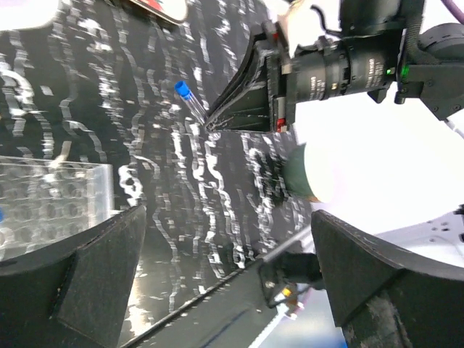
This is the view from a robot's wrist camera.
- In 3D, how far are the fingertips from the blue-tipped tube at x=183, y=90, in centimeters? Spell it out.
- Nineteen centimetres.
